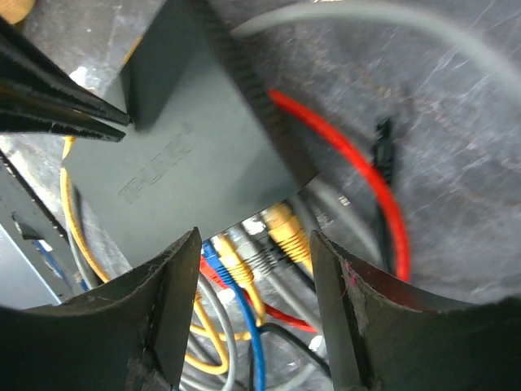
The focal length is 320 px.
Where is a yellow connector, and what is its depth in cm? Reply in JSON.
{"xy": [285, 228], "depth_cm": 16.2}
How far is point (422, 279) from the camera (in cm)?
16.4
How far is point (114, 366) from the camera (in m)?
0.063
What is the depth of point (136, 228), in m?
0.209
